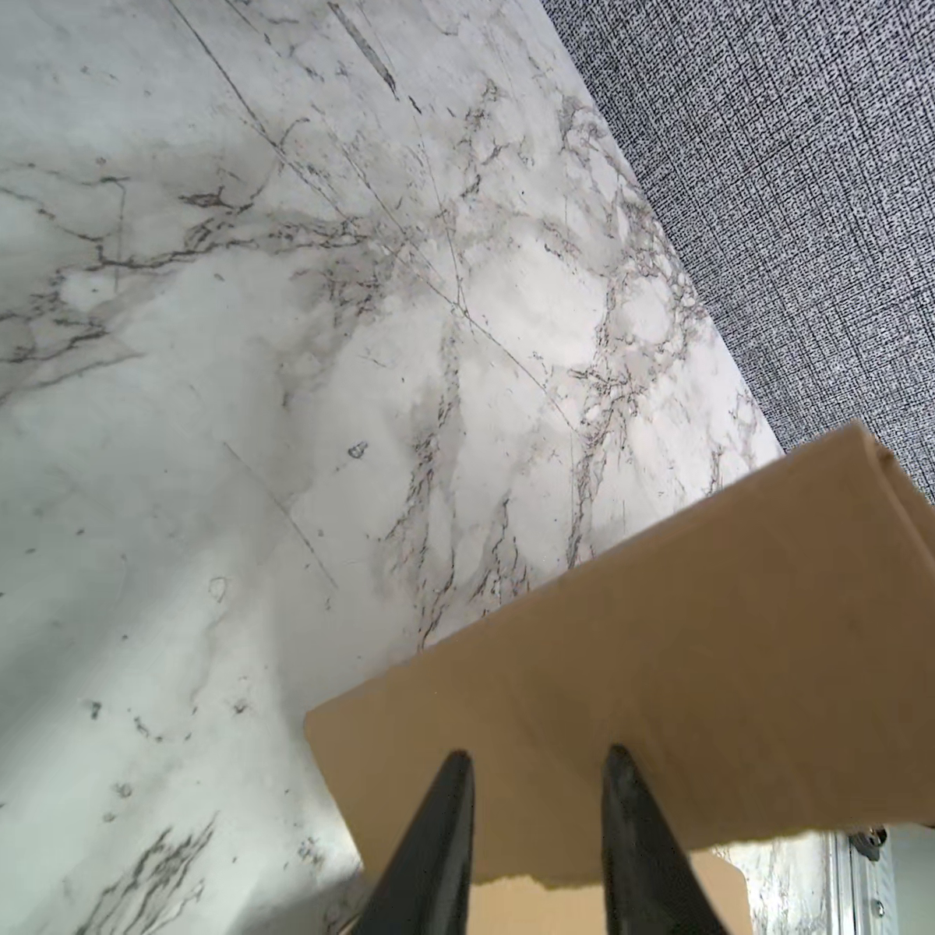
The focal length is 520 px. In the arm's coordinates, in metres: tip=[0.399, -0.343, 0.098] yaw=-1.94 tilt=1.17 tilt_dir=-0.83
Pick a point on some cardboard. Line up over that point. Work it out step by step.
Cardboard: at (796, 647)
Going straight down, the gripper lands at: (352, 775)
Gap right in the image: about 0.008 m
Gap up in the image: about 0.015 m
Image right, in the arm's axes = (cos(yaw), sin(yaw)) = (cos(-1.94), sin(-1.94)) = (-0.361, -0.933)
Image up, in the arm's axes = (-sin(yaw), cos(yaw)) = (0.933, -0.361)
Move = gap right * image right + gap up * image up = 0.008 * (-0.361, -0.933) + 0.015 * (0.933, -0.361) = (0.011, -0.013) m
Goal = tip + move = (0.399, -0.343) + (0.011, -0.013) = (0.410, -0.356) m
Distance to move = sqrt(0.011^2 + (-0.013)^2) = 0.017 m
Lined up before the move (within 0.02 m)? 0.017 < 0.02, so yes
